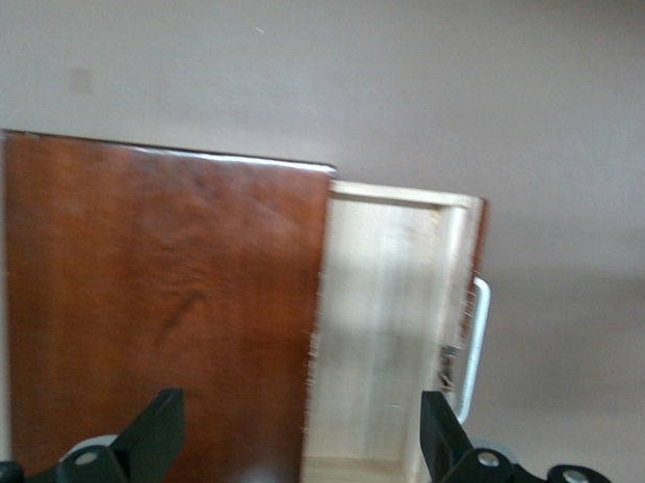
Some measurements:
Please determine whether the spot at (x=521, y=104) is closer to the camera than the spot at (x=530, y=443).
yes
More than 200 mm between the camera and the spot at (x=212, y=145)?
yes
Tell me the distance from the camera to the spot at (x=475, y=73). (Unit: millimeters) No need to be exact. Tell me briefly.
506 mm from the camera.
